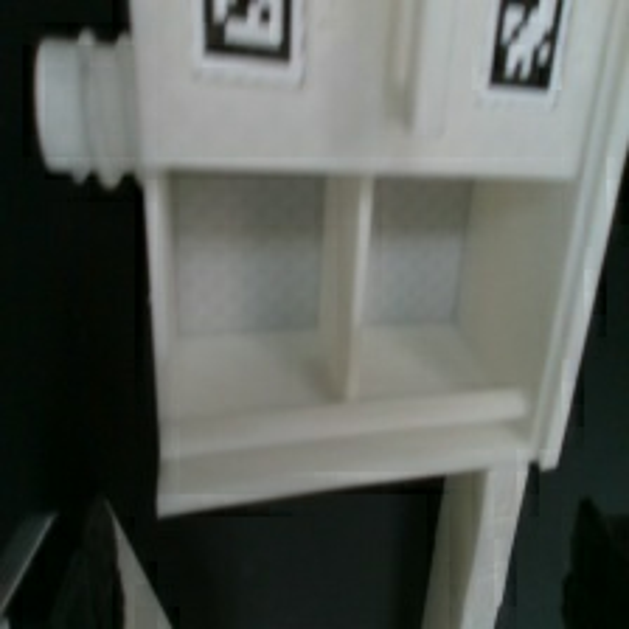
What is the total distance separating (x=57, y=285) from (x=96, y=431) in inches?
1.50

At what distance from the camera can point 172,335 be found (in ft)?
0.458

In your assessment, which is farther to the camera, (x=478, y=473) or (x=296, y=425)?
(x=478, y=473)

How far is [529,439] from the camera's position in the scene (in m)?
0.160

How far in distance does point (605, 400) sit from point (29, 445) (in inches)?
11.16

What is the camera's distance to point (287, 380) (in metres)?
0.162

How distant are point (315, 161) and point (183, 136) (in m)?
0.032

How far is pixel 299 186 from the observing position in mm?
171

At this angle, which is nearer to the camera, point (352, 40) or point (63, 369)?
point (352, 40)

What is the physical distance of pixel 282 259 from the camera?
0.176 metres

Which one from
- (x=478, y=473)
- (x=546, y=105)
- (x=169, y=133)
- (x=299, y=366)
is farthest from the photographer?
(x=478, y=473)

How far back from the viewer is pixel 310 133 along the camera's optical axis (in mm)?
111

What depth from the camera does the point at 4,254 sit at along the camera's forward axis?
6.10 inches

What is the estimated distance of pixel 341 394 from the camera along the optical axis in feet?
0.500

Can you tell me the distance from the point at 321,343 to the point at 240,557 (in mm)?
81

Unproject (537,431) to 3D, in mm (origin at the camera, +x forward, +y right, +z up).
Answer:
(158, 78, -24)

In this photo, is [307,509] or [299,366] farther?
[307,509]

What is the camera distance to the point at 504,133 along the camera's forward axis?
4.87 inches

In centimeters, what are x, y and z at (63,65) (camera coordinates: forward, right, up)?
(11.5, -6.6, 3.5)

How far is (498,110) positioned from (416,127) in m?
0.036

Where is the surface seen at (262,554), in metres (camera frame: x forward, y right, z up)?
(0.220, -0.028, -0.068)

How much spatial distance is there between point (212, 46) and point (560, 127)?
97 millimetres

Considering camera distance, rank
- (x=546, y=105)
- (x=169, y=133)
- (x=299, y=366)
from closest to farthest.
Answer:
1. (x=169, y=133)
2. (x=546, y=105)
3. (x=299, y=366)
